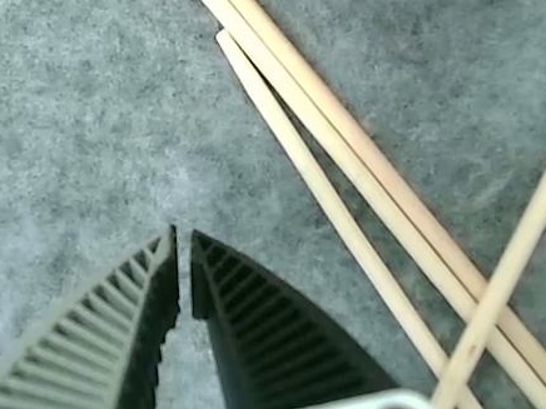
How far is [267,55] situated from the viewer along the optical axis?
0.499ft

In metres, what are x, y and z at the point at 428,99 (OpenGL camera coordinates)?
(0.042, 0.028, -0.153)

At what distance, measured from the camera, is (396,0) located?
0.153m

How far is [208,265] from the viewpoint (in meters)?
0.115

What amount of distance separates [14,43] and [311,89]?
8.5cm

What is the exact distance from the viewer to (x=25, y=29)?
0.155 metres

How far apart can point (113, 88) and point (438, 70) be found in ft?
0.293

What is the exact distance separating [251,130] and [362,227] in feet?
0.132

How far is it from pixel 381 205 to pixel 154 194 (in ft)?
0.204

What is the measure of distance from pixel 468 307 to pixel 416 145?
0.045 metres

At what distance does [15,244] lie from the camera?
157mm

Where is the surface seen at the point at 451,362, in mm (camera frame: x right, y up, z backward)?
(47, -41, -154)

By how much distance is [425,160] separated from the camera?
0.505ft

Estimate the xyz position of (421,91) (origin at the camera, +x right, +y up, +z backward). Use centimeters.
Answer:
(4.0, 3.0, -15.3)

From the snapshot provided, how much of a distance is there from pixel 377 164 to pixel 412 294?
1.43 inches

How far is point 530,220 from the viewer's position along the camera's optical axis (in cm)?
15.4

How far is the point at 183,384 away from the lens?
16.1cm

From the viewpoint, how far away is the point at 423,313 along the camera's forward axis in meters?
0.156
